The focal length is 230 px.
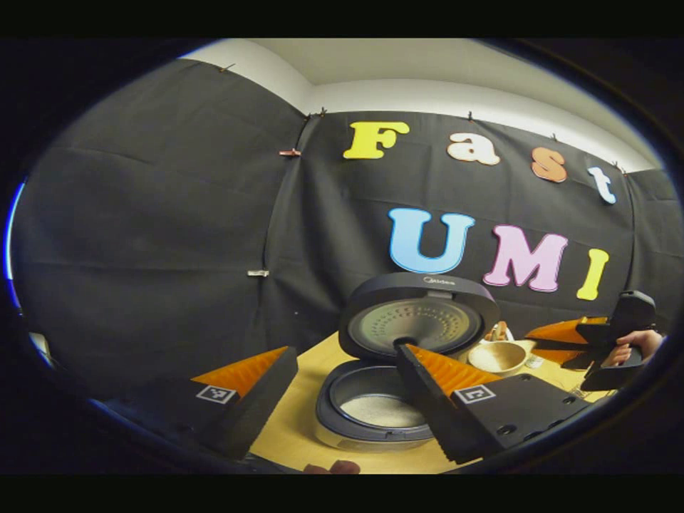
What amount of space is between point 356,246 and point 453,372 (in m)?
0.848

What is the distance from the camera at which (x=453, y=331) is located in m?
0.322

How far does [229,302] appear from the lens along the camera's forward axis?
0.948m

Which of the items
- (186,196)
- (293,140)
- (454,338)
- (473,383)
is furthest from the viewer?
(293,140)

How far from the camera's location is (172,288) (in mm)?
714

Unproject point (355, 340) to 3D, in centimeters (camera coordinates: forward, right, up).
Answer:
(35.4, 2.2, -16.0)

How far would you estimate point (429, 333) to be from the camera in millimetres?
340

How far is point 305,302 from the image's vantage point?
103.4 centimetres

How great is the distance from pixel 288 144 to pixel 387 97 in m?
0.612

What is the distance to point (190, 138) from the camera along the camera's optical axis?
2.074 feet

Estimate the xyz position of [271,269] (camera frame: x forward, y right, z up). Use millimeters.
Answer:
(1064, -345, -72)

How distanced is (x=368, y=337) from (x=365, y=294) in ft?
0.431

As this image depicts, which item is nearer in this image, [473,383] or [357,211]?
[473,383]

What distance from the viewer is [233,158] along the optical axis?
81.8 cm

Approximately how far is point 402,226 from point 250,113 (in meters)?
0.920

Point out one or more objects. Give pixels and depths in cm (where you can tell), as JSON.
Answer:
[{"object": "tan bowl", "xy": [496, 356]}, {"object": "yellow table", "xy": [298, 427], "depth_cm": 31.4}, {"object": "rice cooker", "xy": [369, 414]}]

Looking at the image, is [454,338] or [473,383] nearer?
[473,383]

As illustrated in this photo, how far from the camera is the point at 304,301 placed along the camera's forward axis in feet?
3.395
